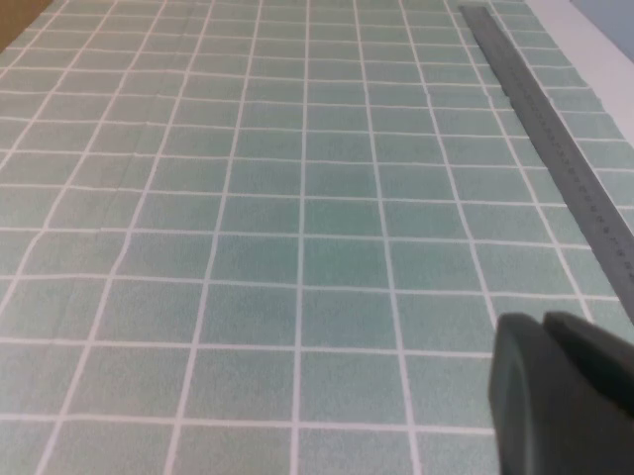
Looking through the camera, the metal ruler at pixel (x=555, y=148) is about 42.5 cm away.
The camera is separated from the spot at (x=284, y=140) by 42.4 cm.
Comparing the spot at (x=387, y=455) and the spot at (x=470, y=308), the more distant object is the spot at (x=470, y=308).
Of the spot at (x=360, y=142) and the spot at (x=252, y=271), the one nearer the lens is the spot at (x=252, y=271).
The photo places the spot at (x=107, y=176) at a depth of 38.1 cm.
From the metal ruler at pixel (x=555, y=148) to the spot at (x=444, y=114) it is 8.4 cm.
The z-distance from the camera to the spot at (x=444, y=114) is 45.9 cm.
